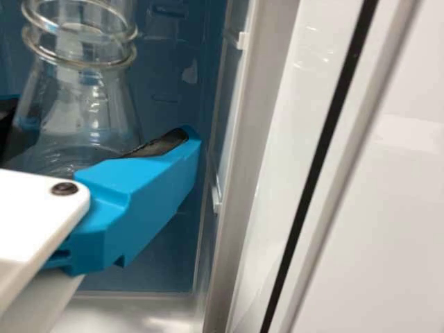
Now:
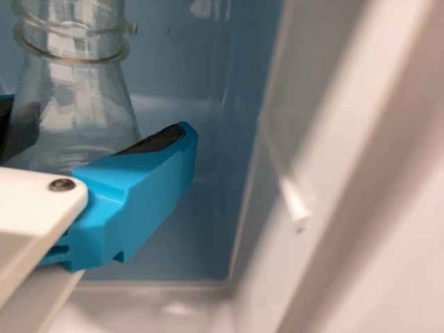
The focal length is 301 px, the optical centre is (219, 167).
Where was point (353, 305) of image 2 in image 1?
[245, 254]
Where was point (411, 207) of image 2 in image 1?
[255, 184]
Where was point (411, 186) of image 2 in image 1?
[253, 173]
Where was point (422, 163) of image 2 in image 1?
[254, 160]
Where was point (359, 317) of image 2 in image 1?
[248, 260]
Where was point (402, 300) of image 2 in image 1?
[259, 237]
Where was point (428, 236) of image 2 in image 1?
[261, 196]
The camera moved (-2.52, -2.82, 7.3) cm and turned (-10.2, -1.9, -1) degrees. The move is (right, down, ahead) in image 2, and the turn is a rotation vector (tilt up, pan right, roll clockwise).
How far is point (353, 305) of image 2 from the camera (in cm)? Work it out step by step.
Same point in image 1: (245, 254)
Lens distortion: small
Corrected for the turn = (245, 254) rotated by (10.2, 1.9, 1) degrees = (253, 199)
Disparity in y = 199 - 305 = -106 px
Pixels from centre = 199 - 167 = 32 px
Depth = (focal length × move down - pixels from centre × move ahead) / disparity = (301 × (-2.82) - 32 × 7.3) / (-106) = (-848.82 - 233.6) / (-106) = -1082.42 / (-106) = 10.2 cm
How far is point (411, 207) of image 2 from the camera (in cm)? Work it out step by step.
Same point in image 1: (255, 184)
Lens distortion: small
Corrected for the turn = (255, 184) rotated by (10.2, 1.9, 1) degrees = (266, 131)
Disparity in x = 266 - 411 = -145 px
Pixels from centre = 266 - 219 = 47 px
Depth = (focal length × move right - pixels from centre × move ahead) / disparity = (301 × (-2.52) - 47 × 7.3) / (-145) = (-758.52 - 343.1) / (-145) = -1101.62 / (-145) = 7.6 cm
